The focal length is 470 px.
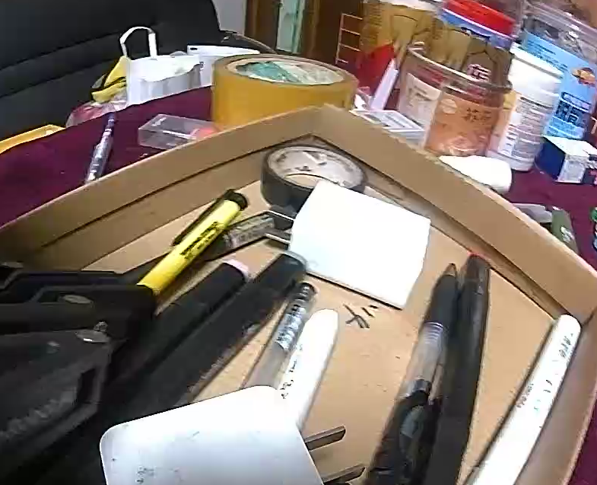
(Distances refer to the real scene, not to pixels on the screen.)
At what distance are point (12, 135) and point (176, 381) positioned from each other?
1032mm

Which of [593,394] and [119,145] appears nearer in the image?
[593,394]

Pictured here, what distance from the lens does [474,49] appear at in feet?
0.986

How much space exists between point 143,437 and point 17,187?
0.223m

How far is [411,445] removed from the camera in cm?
14.2

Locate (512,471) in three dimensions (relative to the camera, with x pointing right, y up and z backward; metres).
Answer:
(0.080, -0.074, -0.139)

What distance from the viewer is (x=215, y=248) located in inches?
8.23

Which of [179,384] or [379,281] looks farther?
[379,281]

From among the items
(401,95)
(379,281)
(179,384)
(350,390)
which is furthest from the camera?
(401,95)

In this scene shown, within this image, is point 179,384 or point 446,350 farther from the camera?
point 446,350

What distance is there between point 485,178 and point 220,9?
1.539m

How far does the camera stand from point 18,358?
0.254 feet

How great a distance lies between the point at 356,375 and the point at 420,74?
24.9cm

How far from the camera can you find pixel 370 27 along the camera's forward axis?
1.258 feet

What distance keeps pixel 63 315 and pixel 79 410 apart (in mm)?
26

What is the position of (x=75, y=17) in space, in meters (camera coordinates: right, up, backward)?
(-0.517, 0.617, -1.008)

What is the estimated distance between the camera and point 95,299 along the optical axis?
5.20 inches

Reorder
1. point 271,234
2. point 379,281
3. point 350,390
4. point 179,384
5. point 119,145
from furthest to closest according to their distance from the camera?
point 119,145 > point 271,234 > point 379,281 > point 350,390 > point 179,384

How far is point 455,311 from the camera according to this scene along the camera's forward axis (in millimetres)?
199

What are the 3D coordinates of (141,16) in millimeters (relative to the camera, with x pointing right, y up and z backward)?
(-396, 664, -1162)

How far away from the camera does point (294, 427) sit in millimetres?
111

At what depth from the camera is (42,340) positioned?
84 millimetres

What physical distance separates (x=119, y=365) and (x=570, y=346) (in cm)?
20.1
